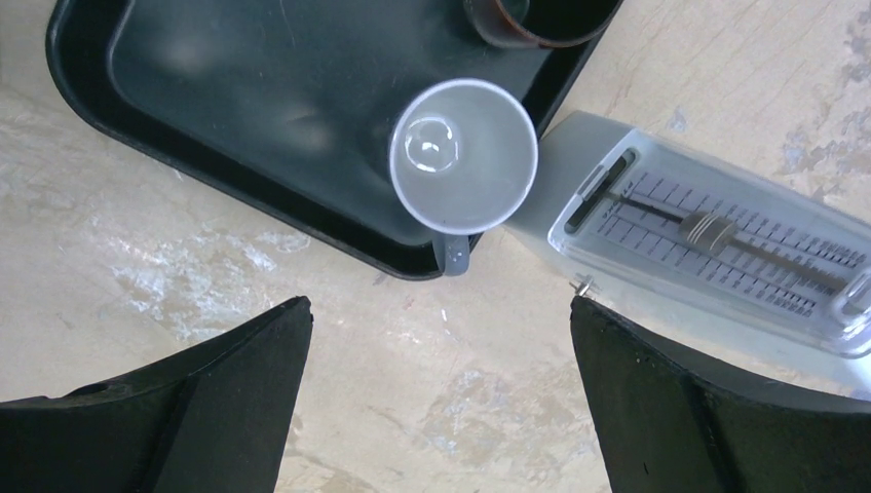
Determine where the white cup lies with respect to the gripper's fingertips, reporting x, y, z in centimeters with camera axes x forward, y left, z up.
11.8, -1.4, 9.2
